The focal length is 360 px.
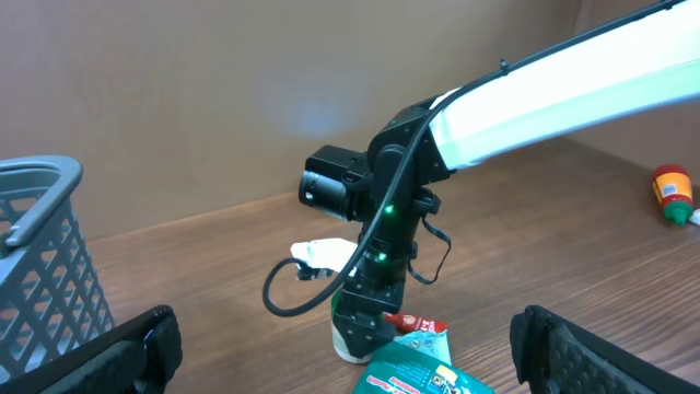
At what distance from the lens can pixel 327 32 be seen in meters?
0.70

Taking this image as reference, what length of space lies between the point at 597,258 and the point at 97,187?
0.91 m

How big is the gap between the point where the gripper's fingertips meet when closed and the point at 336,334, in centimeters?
35.7

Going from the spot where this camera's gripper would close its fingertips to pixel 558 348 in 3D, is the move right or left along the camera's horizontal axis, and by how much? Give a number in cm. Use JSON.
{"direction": "right", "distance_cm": 4.7}

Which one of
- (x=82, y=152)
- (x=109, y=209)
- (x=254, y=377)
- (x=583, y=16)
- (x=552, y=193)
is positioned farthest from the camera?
(x=583, y=16)

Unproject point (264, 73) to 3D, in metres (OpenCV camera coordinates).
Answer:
(-0.168, -0.241, 0.685)

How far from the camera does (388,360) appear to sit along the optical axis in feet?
1.35

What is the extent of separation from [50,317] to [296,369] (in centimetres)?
26.8

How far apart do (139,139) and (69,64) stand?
150 millimetres

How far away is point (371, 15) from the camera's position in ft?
2.36

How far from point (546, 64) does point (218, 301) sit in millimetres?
527

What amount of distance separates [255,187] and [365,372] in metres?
0.50

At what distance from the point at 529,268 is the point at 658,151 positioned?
22.41 inches

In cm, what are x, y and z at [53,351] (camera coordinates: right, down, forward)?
(-24.9, 12.8, 29.4)

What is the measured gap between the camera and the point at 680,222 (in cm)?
67.8

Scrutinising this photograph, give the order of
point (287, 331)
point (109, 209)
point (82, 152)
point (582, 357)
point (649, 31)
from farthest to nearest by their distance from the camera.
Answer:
point (109, 209)
point (82, 152)
point (287, 331)
point (649, 31)
point (582, 357)

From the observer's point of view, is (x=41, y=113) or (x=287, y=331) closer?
(x=287, y=331)

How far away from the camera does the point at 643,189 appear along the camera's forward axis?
2.594 feet

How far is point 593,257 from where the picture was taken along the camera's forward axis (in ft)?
2.00

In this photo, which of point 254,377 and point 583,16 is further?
point 583,16

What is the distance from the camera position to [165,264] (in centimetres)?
62.7

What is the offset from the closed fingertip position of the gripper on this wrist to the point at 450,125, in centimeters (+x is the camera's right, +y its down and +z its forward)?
(7.7, -9.0, 17.7)

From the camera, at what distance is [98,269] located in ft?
2.04

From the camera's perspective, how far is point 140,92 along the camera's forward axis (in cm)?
61.2

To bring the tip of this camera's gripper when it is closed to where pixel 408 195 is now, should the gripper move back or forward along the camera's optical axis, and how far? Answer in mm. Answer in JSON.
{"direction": "forward", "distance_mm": 217}

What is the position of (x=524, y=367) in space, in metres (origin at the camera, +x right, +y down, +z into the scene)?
(0.047, 0.045, 0.095)
